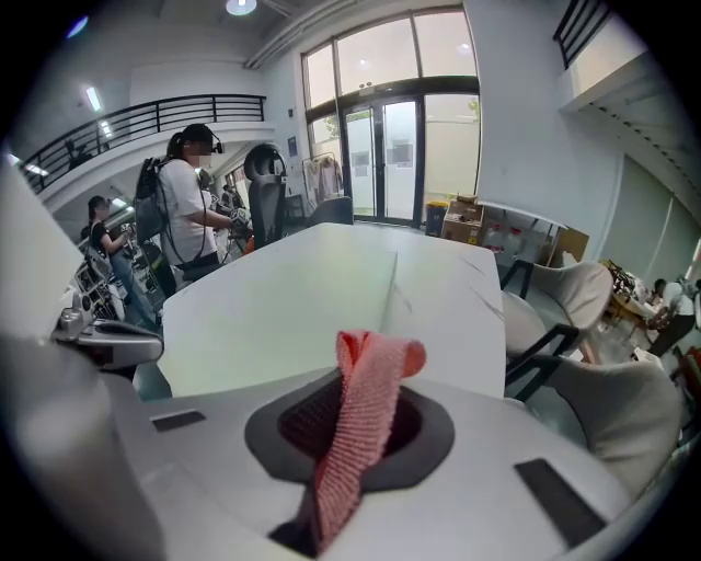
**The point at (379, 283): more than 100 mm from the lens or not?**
yes

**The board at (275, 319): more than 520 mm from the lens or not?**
no

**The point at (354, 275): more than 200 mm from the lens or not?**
yes

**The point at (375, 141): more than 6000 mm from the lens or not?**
no

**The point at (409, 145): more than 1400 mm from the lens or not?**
yes

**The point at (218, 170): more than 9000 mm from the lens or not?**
no

